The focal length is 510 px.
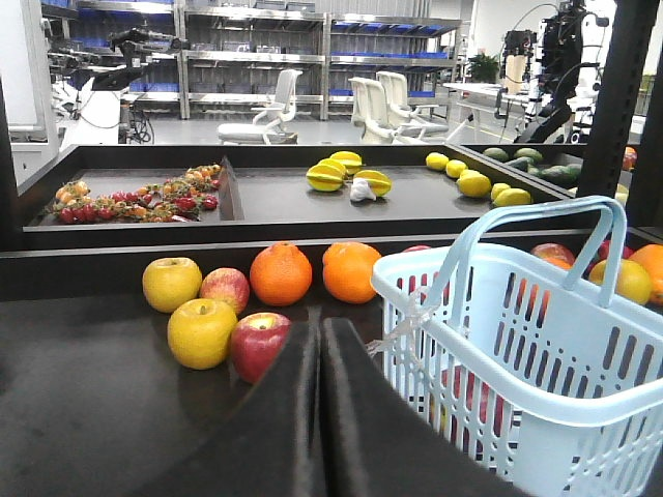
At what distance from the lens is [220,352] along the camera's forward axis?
0.596 m

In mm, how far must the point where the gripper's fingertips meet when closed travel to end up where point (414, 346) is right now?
368

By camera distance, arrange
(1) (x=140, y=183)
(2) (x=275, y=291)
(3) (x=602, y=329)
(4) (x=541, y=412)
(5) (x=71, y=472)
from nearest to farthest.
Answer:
(4) (x=541, y=412) → (5) (x=71, y=472) → (3) (x=602, y=329) → (2) (x=275, y=291) → (1) (x=140, y=183)

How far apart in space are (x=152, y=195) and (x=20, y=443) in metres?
0.788

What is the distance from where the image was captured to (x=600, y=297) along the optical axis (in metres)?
0.504

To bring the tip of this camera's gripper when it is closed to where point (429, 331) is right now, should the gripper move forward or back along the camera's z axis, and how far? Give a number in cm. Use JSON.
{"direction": "forward", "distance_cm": 32.0}

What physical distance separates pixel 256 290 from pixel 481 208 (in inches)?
28.41

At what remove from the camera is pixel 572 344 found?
1.742ft

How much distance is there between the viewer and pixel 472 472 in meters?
0.063

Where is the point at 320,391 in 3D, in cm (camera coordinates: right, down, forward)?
(0.0, 3.2, 9.9)

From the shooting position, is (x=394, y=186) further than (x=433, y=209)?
Yes

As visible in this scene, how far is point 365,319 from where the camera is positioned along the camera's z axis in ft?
2.428

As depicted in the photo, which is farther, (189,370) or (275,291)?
(275,291)

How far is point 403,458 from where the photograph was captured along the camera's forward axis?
0.215ft

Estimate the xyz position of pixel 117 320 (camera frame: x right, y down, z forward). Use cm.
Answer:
(-28.2, 13.0, 71.4)

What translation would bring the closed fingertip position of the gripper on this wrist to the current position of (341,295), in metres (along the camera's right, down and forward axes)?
(0.029, 0.073, 0.641)

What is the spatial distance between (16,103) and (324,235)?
905 mm

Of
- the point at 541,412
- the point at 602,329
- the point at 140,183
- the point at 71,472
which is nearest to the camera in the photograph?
the point at 541,412

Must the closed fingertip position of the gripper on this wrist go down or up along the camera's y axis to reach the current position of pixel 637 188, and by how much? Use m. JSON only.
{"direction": "up", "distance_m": 0.105}

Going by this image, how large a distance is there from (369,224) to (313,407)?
2.859 feet

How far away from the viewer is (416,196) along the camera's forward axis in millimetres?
1358

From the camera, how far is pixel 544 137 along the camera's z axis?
2.741 m

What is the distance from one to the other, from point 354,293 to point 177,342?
0.270 meters

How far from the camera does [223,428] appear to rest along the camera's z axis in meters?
0.074

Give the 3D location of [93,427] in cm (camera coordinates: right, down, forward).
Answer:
(-22.7, 20.0, 51.5)

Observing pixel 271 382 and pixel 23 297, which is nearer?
pixel 271 382

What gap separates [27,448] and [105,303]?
0.291 metres
